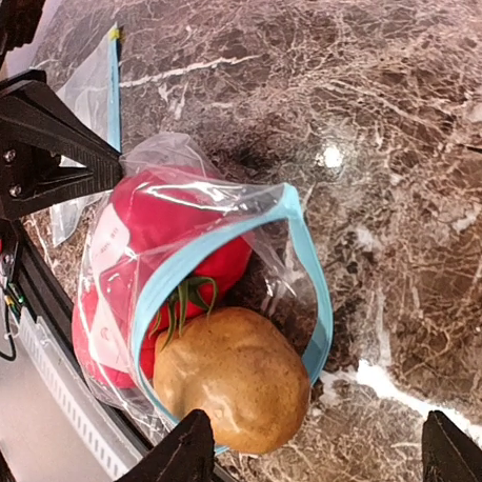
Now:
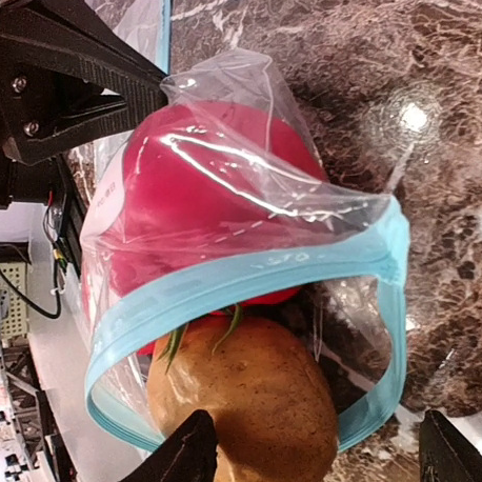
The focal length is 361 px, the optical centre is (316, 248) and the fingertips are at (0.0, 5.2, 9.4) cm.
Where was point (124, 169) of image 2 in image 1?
[121, 216]
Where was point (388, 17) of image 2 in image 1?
[294, 98]
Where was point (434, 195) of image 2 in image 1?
[327, 221]
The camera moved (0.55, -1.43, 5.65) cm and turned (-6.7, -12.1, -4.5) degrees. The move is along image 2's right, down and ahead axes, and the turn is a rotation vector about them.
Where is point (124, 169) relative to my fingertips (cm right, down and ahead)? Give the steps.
Match in image 1: (121, 216)
Lens distortion: large, but it has little effect on this depth
Without the rotation = (121, 216) rotated by (6.7, 12.1, 4.5) degrees = (212, 166)
Shift in x = 212 - 124 = 88 px
Pixels from centre = 212 - 316 = -104 px
Depth = (focal length · move right - pixels from centre · move ahead) / shift = (361 · 0.55 - (-104) · 5.65) / 88 = (198.55 - (-587.6)) / 88 = 786.15 / 88 = 8.9 cm
Right of the camera ≈ -5.3 cm
Down from the camera ≈ -2.2 cm
From the fingertips = (right, down, depth) - fingertips = (-5.3, -2.2, 8.9) - (0.0, 5.2, 9.4) = (-5.3, -7.4, -0.5) cm
If I closed now, would that point be between the fingertips? no
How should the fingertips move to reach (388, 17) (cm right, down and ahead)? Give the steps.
Match in image 1: (294, 98)
Lens distortion: too large to triangulate
Depth ≈ 11.7 cm
Right of the camera ≈ 2.8 cm
Down from the camera ≈ -8.8 cm
From the fingertips = (right, down, depth) - fingertips = (2.8, -8.8, 11.7) - (0.0, 5.2, 9.4) = (2.8, -14.0, 2.3) cm
If I closed now, would that point be between the fingertips? no
